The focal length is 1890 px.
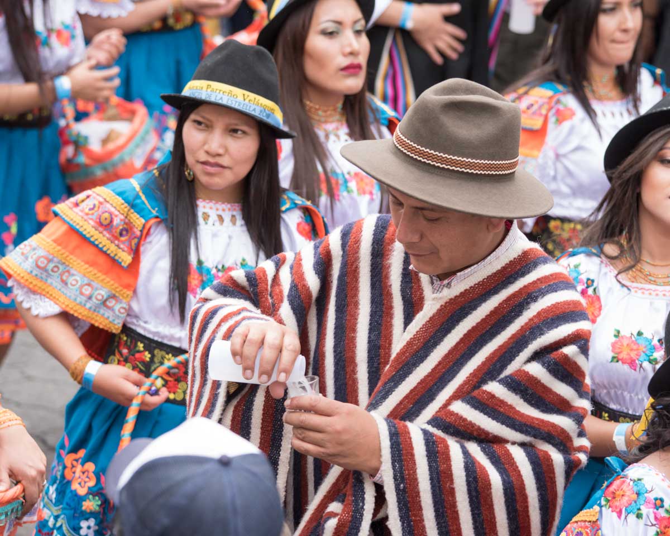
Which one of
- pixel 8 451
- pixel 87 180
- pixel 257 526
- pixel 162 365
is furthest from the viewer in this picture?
pixel 87 180

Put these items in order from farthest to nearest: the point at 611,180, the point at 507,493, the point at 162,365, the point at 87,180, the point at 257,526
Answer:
the point at 87,180
the point at 611,180
the point at 162,365
the point at 507,493
the point at 257,526

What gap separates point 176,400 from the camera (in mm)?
5721

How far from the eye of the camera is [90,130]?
809cm

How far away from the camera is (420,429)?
12.1 ft

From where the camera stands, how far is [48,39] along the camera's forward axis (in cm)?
802

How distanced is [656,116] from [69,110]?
3218 mm

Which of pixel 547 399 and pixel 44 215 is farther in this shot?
pixel 44 215

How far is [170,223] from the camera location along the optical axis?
572cm

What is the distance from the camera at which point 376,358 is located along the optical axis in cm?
404

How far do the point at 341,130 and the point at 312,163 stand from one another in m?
0.55

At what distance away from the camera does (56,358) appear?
18.6ft

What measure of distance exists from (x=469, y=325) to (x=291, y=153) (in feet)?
11.5

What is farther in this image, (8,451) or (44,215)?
(44,215)

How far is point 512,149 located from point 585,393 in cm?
53

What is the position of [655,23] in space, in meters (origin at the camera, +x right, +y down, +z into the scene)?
(1.81, -1.37, 10.61)

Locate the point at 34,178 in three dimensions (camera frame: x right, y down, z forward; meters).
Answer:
(-1.30, -0.39, 8.16)

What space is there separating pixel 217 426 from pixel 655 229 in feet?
11.0

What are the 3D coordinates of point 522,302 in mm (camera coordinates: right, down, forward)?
(380, 70, 3809)

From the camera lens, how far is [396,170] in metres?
3.76

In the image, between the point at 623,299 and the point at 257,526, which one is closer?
the point at 257,526

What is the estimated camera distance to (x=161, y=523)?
252cm

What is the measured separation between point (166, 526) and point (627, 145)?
3929mm
